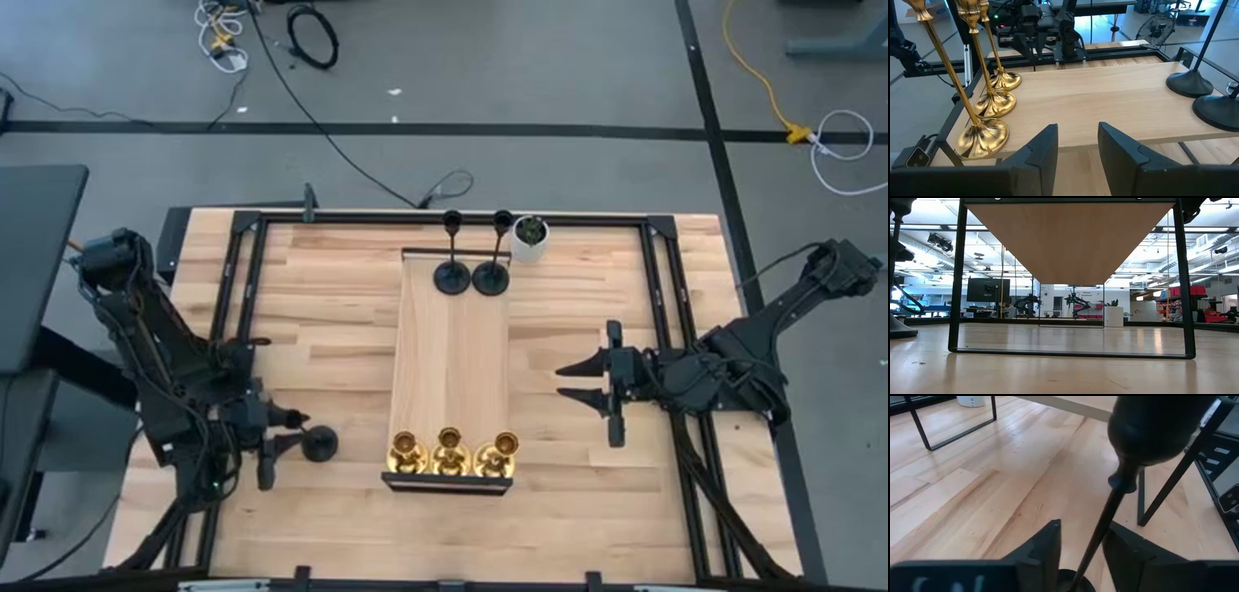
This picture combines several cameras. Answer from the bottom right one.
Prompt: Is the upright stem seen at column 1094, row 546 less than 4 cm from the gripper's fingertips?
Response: yes

